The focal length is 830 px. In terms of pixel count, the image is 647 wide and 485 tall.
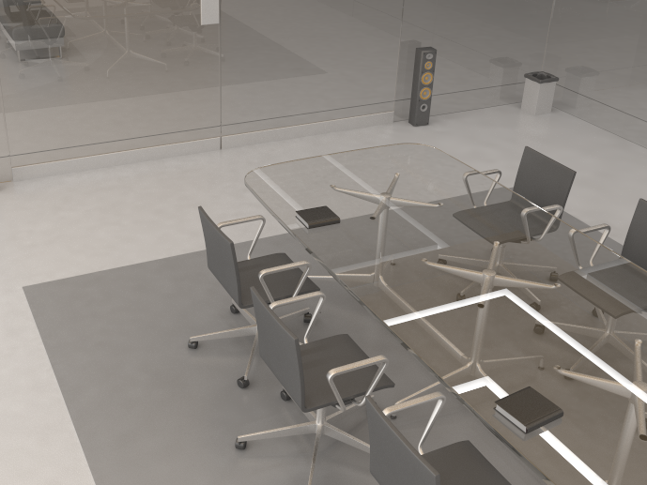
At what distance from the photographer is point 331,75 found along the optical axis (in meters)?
7.16

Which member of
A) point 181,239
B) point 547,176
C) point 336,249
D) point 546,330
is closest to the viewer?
point 546,330

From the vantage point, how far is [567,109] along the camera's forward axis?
813cm

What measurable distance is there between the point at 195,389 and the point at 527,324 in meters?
1.67

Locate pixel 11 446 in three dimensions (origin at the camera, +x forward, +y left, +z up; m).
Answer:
(3.77, 1.43, -0.93)

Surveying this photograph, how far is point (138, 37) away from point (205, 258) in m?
1.97

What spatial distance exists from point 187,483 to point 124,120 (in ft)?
11.7

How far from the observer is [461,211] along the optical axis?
449 centimetres

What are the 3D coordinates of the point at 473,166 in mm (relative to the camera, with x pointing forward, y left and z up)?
(6887, -1225, 624)

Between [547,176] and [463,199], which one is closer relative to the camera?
[463,199]

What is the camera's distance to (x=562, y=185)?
4909 millimetres

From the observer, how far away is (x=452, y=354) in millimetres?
3354

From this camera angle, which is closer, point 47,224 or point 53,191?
point 47,224

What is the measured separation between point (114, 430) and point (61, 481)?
369mm

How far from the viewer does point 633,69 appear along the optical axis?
7.36m

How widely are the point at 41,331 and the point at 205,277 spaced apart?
1056 millimetres

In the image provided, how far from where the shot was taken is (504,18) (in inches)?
307

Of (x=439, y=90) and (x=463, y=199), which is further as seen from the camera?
(x=439, y=90)

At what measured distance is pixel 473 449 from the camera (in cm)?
332

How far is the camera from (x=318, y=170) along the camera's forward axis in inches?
192

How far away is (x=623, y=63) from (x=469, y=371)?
5097 millimetres

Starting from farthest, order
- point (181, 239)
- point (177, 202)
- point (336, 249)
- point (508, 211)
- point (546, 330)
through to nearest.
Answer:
point (177, 202) → point (181, 239) → point (508, 211) → point (336, 249) → point (546, 330)

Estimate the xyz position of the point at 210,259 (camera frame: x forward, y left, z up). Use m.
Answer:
(4.31, 0.59, -0.09)
